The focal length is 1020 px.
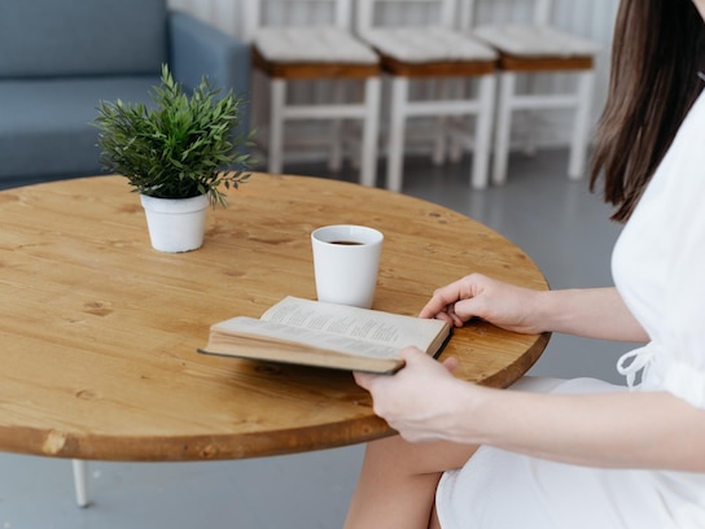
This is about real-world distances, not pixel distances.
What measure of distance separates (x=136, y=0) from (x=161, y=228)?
220 centimetres

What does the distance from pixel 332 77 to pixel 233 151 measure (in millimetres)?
2139

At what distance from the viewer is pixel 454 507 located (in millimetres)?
1171

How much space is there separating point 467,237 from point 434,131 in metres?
2.73

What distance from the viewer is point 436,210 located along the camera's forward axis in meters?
1.64

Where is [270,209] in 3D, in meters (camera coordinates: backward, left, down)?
(-1.61, 0.13, -0.09)

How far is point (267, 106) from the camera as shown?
3.96 metres

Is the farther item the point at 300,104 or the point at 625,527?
the point at 300,104

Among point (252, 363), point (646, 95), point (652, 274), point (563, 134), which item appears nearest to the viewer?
point (652, 274)

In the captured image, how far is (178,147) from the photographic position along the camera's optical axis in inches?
51.9

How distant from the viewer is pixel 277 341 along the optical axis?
3.29 feet

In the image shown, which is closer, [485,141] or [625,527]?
[625,527]

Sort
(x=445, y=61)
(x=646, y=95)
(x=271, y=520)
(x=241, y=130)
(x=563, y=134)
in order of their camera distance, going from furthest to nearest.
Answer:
(x=563, y=134) → (x=445, y=61) → (x=241, y=130) → (x=271, y=520) → (x=646, y=95)

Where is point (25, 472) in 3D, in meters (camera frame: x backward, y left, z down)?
(-1.93, 0.63, 0.40)

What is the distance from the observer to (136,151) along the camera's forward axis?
52.2 inches

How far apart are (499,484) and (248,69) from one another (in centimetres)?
209

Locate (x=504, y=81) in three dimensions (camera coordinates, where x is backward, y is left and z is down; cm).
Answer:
(-390, -58, -70)

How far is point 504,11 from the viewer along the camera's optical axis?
14.1 ft

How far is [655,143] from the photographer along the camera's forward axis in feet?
4.24

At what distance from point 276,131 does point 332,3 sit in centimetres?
70

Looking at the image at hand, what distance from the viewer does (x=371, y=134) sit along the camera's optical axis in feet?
12.1

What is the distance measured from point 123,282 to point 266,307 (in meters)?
0.20

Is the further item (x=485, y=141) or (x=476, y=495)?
(x=485, y=141)
